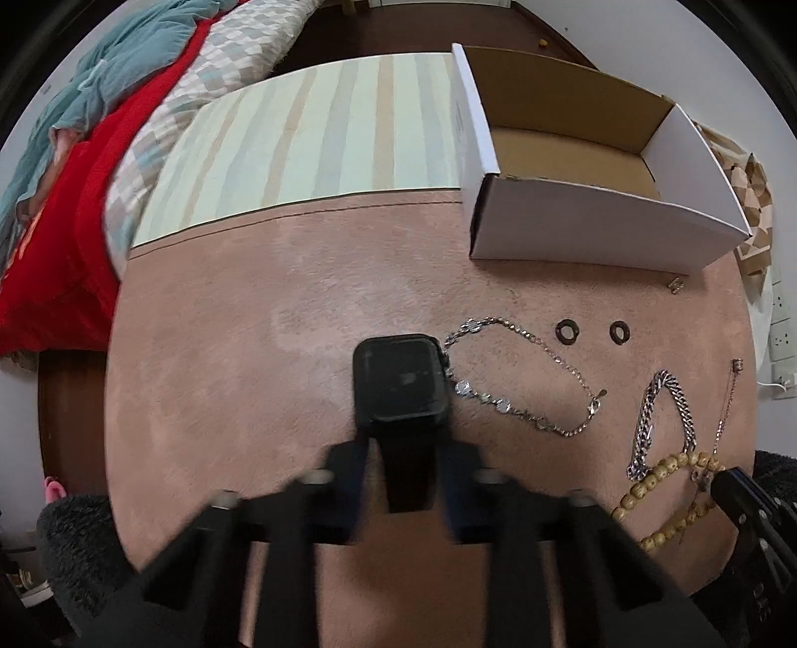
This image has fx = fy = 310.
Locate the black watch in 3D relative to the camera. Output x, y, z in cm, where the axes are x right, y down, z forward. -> [0.1, 2.1, 10.6]
